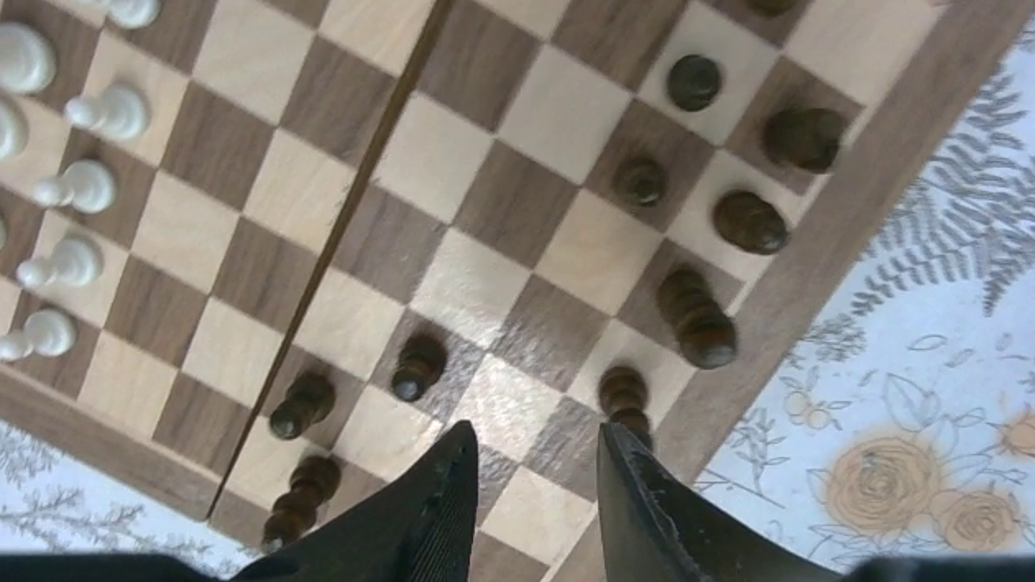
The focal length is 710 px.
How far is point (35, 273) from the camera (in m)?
0.213
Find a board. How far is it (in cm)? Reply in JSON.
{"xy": [383, 148], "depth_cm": 21.7}
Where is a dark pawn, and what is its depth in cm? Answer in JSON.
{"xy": [751, 226], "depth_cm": 18.3}
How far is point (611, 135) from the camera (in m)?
0.212
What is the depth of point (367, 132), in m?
0.216
